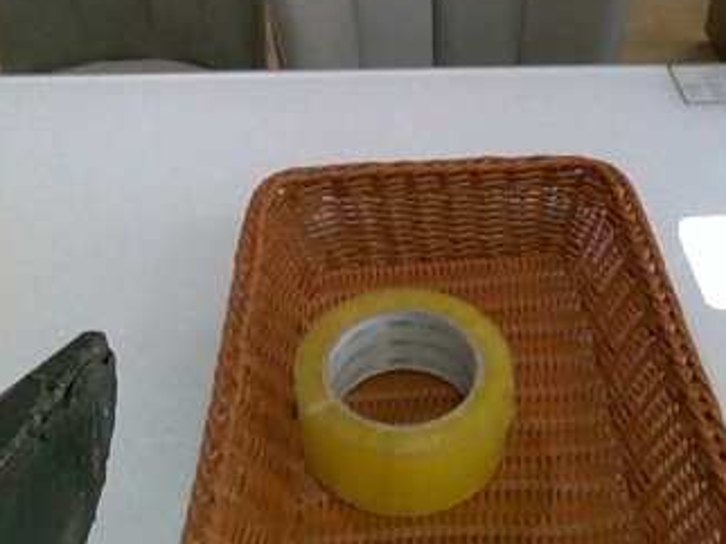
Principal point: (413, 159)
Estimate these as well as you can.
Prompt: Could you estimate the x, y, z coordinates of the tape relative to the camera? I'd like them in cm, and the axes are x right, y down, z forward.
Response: (-0.2, 14.5, 41.7)

